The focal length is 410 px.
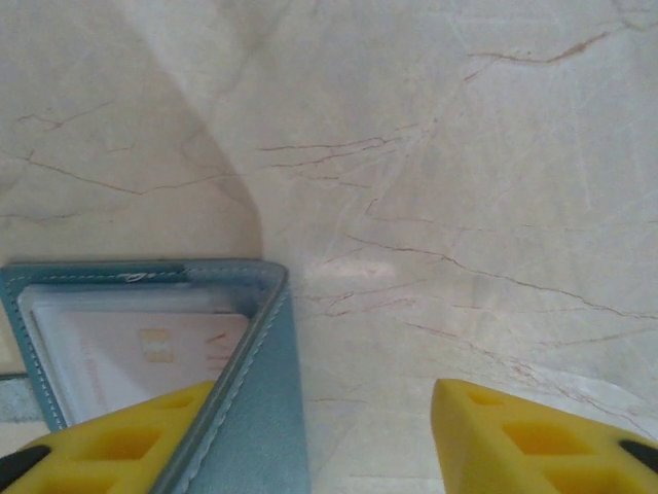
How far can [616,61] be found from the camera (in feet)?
0.29

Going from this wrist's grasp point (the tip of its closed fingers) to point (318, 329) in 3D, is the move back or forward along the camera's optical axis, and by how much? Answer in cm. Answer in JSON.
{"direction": "forward", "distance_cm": 3.2}

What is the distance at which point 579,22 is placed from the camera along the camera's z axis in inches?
3.44

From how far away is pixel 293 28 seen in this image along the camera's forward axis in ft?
0.30

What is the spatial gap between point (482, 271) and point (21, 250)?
0.441 ft

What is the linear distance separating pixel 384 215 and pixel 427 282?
24mm

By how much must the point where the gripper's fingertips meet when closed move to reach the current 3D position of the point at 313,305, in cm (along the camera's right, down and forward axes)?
(-0.5, -1.8, 2.8)

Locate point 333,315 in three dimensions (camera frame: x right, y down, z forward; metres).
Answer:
(0.003, 0.020, 0.122)

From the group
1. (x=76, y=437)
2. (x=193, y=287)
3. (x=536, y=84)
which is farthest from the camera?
(x=193, y=287)

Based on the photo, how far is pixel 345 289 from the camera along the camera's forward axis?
0.388 feet

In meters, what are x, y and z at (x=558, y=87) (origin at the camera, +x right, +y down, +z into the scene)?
(0.054, -0.037, 0.093)

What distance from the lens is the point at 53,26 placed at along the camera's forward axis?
93mm

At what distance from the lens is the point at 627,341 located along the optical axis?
0.12 meters

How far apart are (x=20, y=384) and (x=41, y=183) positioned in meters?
0.08

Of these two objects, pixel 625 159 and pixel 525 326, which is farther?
pixel 525 326

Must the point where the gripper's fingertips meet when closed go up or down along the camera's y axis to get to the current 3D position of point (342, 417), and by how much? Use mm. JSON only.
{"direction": "down", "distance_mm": 23}

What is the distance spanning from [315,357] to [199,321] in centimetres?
3.8

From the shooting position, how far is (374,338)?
4.91 inches

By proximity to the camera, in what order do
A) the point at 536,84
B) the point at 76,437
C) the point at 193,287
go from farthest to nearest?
the point at 193,287, the point at 536,84, the point at 76,437

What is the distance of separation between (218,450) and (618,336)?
11.8 centimetres

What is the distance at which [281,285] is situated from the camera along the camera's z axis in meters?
0.11

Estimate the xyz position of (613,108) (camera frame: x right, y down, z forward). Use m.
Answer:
(0.068, -0.033, 0.094)

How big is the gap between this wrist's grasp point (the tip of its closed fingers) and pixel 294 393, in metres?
0.03

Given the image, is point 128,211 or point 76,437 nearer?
point 76,437

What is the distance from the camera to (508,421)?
0.07 m

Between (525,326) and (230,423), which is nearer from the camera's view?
(230,423)

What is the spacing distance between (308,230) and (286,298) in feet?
0.07
